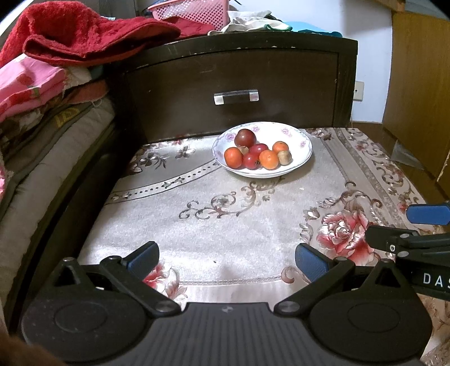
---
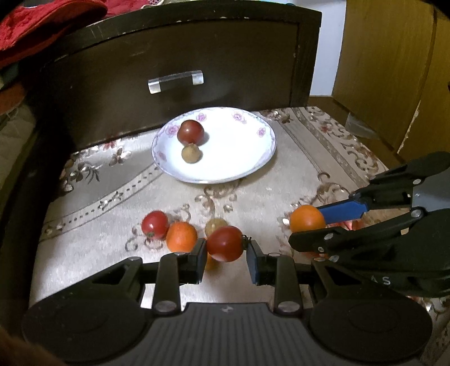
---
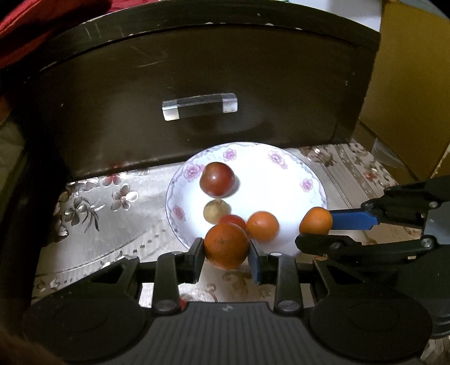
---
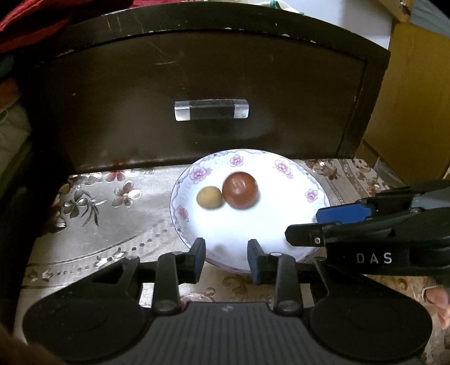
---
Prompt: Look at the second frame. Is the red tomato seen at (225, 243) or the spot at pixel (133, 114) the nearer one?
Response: red tomato seen at (225, 243)

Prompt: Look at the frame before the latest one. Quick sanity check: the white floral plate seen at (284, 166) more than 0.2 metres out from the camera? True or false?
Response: True

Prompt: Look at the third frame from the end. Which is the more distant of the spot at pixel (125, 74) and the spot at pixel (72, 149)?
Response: spot at pixel (72, 149)

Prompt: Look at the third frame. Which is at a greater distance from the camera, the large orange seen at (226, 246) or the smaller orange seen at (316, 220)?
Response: smaller orange

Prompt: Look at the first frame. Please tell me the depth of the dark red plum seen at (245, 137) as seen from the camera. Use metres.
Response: 0.379

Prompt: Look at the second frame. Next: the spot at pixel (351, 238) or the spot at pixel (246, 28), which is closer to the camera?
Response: spot at pixel (351, 238)

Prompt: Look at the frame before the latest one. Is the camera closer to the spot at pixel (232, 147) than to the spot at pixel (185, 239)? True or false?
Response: False

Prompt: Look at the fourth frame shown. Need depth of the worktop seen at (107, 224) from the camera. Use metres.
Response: 0.228

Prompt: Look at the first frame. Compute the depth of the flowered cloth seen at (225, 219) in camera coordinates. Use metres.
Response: 0.295

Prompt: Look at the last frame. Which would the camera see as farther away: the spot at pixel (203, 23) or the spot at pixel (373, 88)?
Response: spot at pixel (373, 88)

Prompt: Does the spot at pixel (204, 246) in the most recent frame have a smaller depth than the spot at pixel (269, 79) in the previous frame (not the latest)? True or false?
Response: True

